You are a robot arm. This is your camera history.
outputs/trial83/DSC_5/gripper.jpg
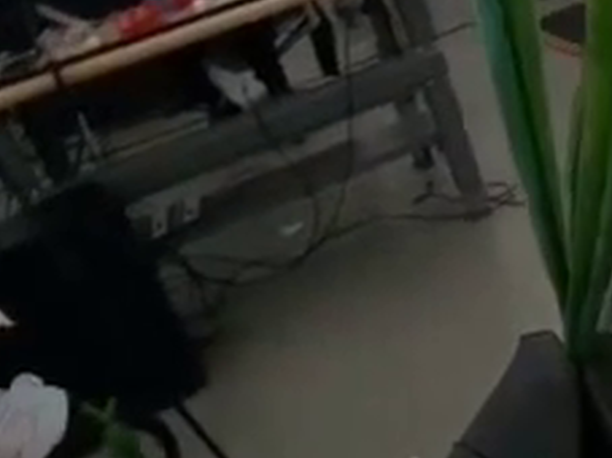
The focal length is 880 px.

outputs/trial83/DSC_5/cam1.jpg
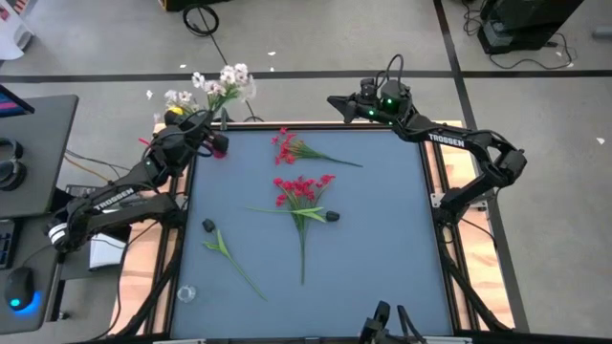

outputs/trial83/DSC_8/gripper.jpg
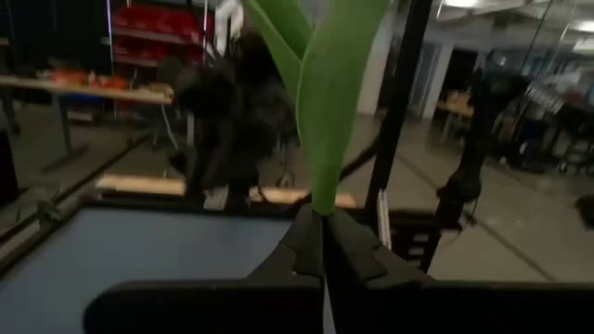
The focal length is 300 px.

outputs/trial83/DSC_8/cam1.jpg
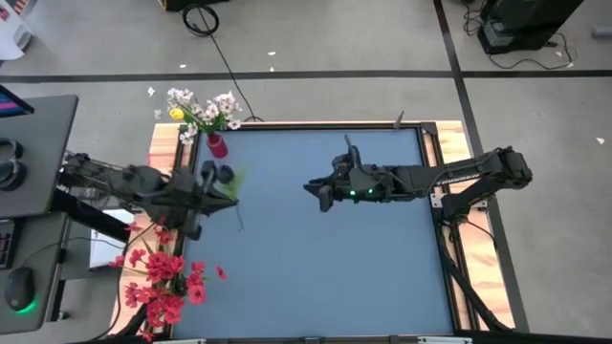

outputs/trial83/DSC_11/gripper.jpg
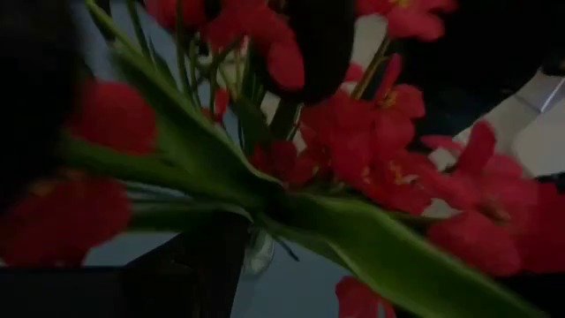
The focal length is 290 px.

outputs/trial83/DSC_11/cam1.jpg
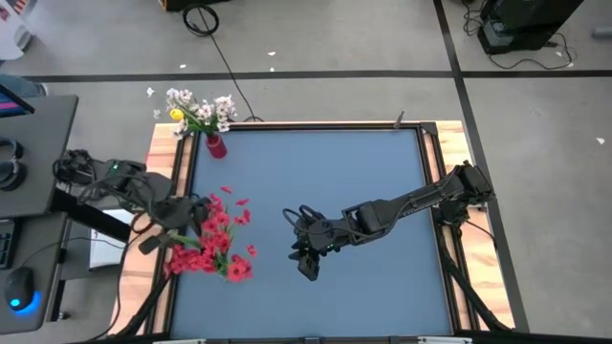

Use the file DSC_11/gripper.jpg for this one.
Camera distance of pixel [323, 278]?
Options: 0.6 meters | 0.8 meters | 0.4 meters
0.4 meters
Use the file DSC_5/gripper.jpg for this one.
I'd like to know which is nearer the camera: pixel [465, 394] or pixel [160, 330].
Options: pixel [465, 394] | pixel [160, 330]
pixel [465, 394]
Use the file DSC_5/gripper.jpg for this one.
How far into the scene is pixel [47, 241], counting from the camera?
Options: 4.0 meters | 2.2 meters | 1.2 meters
2.2 meters
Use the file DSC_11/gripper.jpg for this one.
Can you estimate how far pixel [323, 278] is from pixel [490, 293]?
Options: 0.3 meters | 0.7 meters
0.3 meters
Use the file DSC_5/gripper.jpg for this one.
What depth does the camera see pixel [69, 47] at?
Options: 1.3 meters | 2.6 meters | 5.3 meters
2.6 meters
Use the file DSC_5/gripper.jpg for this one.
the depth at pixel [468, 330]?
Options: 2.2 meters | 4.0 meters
2.2 meters
